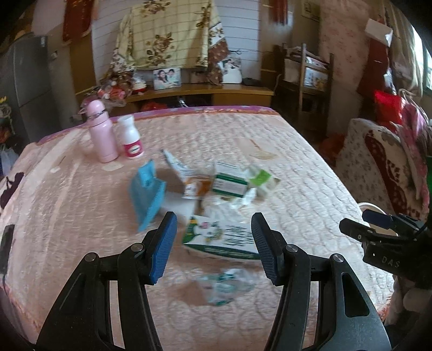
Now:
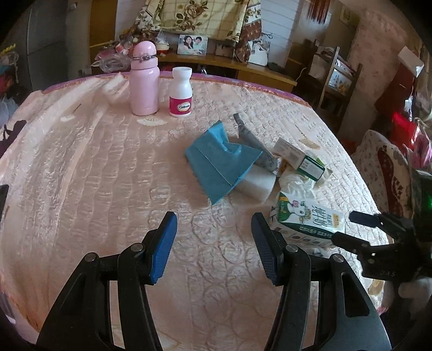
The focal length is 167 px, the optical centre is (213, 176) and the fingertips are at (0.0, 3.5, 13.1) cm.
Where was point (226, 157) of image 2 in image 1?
[144, 191]
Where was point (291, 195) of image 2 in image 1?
[207, 217]
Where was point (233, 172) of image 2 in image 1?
[147, 204]
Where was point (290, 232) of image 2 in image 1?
[200, 253]
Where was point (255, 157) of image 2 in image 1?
[160, 188]
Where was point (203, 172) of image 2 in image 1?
[136, 205]
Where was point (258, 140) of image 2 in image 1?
[177, 170]
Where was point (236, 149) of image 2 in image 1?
[150, 184]
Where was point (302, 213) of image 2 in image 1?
[210, 234]
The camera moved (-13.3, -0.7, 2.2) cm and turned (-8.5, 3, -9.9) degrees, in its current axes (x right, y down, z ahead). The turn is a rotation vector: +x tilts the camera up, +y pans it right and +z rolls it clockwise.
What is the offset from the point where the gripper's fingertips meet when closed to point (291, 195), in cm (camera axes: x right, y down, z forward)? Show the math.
Match in image 1: (207, 217)
Lens distortion: too large to triangulate
Depth ~ 19.9 cm
Right of the camera ~ 10.1 cm
Down from the camera ~ 2.5 cm
From the fingertips = (right, down, depth) - fingertips = (10.1, 2.5, 19.9) - (0.0, 3.5, 13.1) = (10.1, -1.0, 6.8) cm
Would the fingertips close on that exact spot? no
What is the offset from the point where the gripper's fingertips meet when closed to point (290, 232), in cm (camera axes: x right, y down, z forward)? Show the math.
Match in image 1: (200, 253)
Lens distortion: too large to triangulate
Depth ~ 17.8 cm
Right of the camera ~ 9.2 cm
Down from the camera ~ 6.8 cm
From the fingertips = (right, down, depth) - fingertips = (9.2, 6.8, 17.8) - (0.0, 3.5, 13.1) = (9.2, 3.3, 4.7) cm
Would the fingertips close on that exact spot? no
